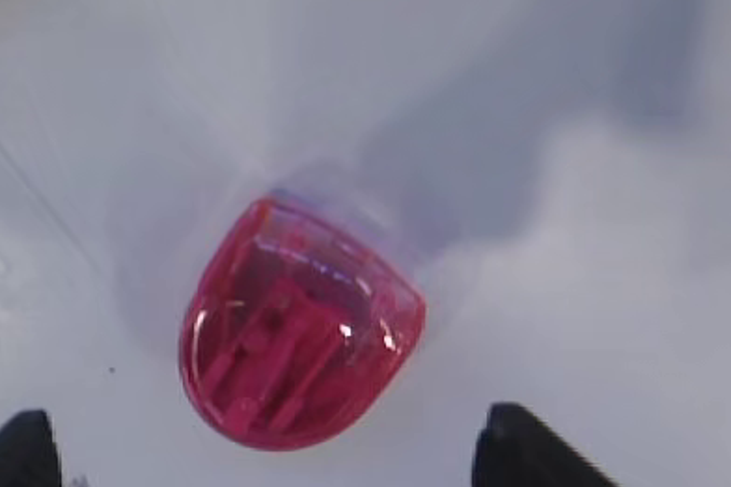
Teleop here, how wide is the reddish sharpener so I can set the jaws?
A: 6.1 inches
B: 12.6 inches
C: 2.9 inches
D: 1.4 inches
D
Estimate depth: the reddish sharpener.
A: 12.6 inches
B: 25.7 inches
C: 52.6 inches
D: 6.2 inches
D
